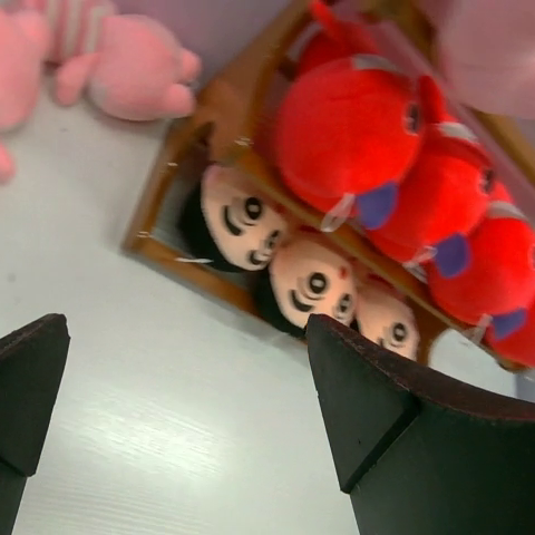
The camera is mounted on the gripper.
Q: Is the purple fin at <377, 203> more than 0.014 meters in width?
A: yes
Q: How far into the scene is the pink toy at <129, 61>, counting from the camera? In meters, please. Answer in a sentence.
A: From the viewpoint of this photo, the pink toy at <129, 61> is 0.405 meters away.
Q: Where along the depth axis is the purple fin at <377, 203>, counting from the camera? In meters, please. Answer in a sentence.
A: The camera's distance to the purple fin at <377, 203> comes out to 0.315 meters.
